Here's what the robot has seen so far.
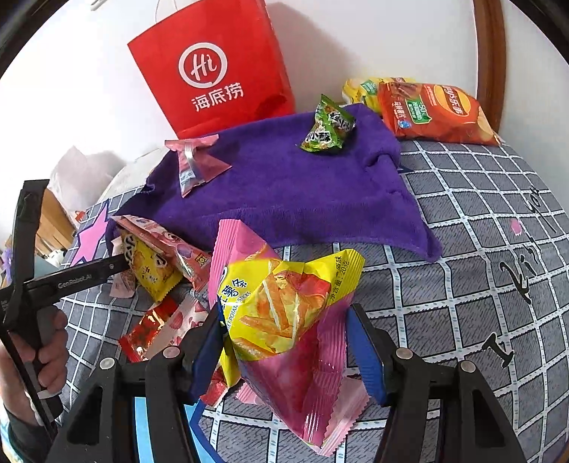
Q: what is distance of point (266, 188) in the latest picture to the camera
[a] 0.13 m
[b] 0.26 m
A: [b]
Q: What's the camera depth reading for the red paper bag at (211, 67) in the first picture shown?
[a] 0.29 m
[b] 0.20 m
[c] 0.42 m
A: [a]
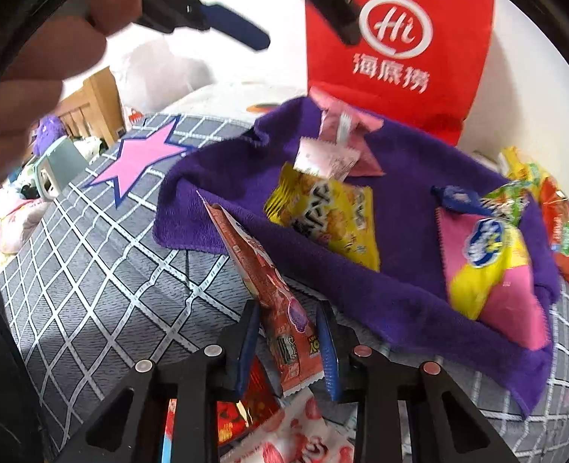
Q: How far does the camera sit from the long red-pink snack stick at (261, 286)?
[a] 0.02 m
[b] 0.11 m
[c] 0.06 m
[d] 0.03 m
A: [b]
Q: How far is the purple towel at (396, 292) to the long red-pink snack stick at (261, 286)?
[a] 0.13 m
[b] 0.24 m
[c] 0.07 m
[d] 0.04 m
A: [c]
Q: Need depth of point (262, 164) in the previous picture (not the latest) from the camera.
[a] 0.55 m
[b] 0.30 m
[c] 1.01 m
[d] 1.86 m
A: [b]
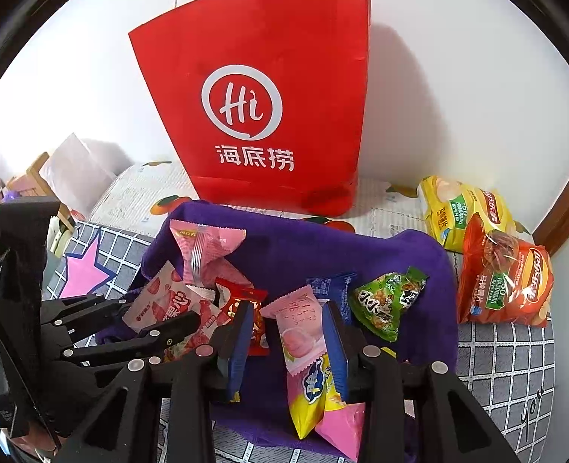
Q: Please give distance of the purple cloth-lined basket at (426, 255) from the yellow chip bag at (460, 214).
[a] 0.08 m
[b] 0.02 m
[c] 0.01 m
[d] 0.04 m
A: [a]
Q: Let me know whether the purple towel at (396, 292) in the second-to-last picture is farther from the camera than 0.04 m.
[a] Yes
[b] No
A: [a]
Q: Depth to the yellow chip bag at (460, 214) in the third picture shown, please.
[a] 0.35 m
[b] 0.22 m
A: [b]
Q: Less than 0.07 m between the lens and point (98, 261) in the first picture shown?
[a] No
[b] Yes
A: [a]
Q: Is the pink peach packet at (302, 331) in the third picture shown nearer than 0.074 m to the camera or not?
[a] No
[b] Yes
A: [a]
